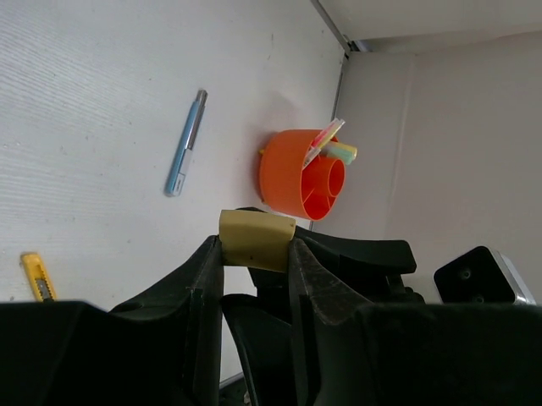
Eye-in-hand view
- camera distance difference the orange pot near <284, 173> vs point <146, 30>: 152 mm
- camera distance difference the tan eraser near <256, 238> vs point <209, 275>: 35 mm
- camera distance difference point <331, 194> vs point <137, 118>: 163 mm
- camera distance difference point <393, 103> vs point <248, 282>: 190 mm
